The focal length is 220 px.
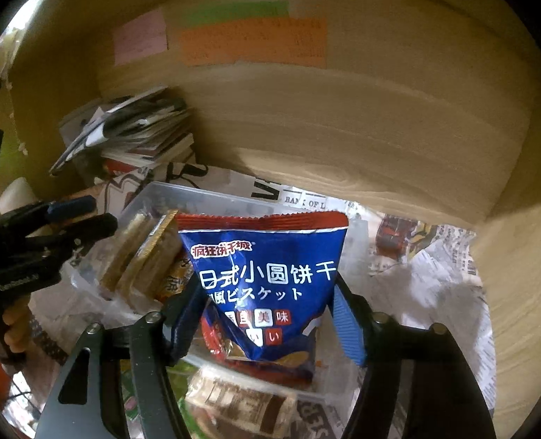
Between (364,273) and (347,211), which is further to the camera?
(347,211)

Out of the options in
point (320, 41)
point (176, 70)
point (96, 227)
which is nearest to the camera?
point (96, 227)

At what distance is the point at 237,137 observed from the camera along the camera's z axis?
0.309m

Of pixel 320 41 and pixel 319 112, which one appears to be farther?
pixel 319 112

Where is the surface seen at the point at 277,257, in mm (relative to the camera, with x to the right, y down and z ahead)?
(3, 17, 94)

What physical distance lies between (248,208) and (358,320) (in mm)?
165

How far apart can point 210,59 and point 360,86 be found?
201 mm

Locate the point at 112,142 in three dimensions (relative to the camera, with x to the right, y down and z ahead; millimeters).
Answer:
(-236, -117, 246)

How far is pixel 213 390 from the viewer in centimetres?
10.5

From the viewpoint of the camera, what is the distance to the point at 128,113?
0.704 ft

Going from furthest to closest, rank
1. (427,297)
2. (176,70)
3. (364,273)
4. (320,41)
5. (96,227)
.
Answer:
(176,70), (427,297), (320,41), (364,273), (96,227)

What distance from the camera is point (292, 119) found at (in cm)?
26.3

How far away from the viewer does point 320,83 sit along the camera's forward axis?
0.713 ft

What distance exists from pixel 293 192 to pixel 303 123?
0.109 metres

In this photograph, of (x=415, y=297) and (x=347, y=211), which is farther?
(x=347, y=211)

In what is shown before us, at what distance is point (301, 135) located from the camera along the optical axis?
0.275 m

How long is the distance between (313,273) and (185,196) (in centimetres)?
18.6

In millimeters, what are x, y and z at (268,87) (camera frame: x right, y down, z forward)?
(-1, -169, 241)

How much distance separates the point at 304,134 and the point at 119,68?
373 mm

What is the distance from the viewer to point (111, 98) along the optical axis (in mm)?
309

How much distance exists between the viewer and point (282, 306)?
0.293ft

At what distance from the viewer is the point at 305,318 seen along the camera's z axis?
0.296ft

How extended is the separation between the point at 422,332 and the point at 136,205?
0.897 feet
